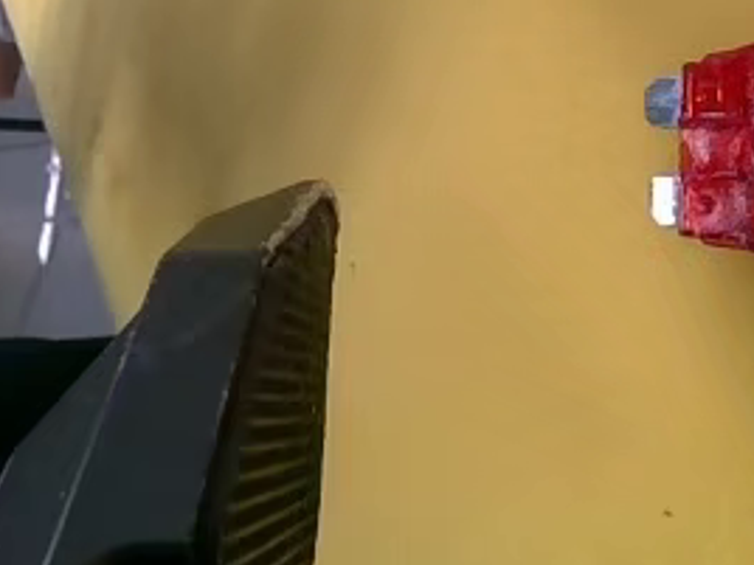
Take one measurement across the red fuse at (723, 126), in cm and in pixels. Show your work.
Real size ~ 1.7 cm
Opposite edges: (722, 55), (726, 246)
Size in pixels = sqrt((726 - 722)**2 + (246 - 55)**2) = 191 px
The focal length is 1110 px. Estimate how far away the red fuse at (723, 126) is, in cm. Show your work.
Distance from the camera = focal length * real size / size in pixels = 1110 * 1.7 / 191 = 9.9 cm
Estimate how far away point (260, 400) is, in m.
0.069
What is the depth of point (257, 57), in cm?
20.0
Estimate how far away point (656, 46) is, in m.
0.110
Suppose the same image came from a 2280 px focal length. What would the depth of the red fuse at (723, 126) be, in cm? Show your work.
Distance from the camera = focal length * real size / size in pixels = 2280 * 1.7 / 191 = 20.3 cm
